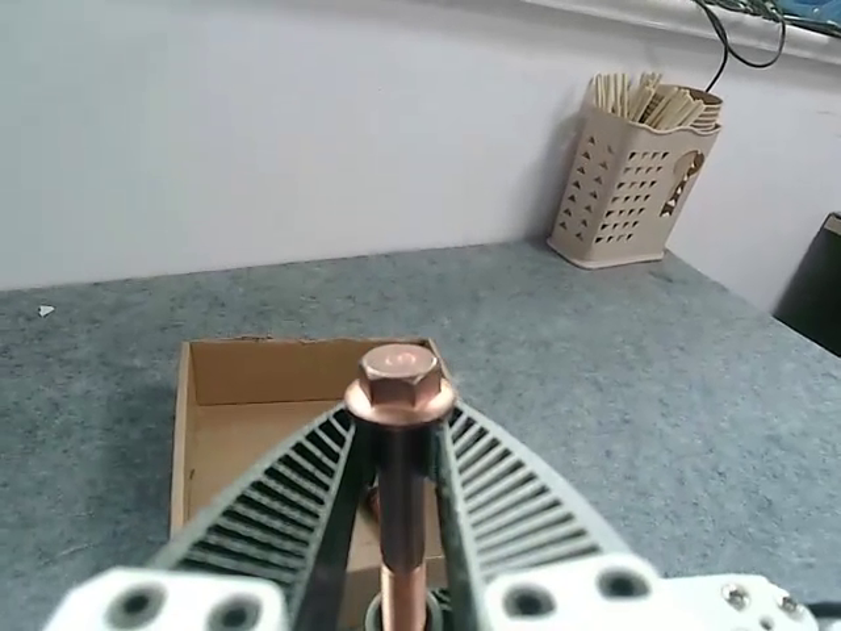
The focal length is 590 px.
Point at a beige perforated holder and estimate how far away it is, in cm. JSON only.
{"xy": [628, 184], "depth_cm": 63.4}
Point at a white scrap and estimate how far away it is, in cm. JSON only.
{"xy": [46, 310], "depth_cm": 41.2}
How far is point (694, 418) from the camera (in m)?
0.466
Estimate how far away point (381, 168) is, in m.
0.534
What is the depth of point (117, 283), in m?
0.456
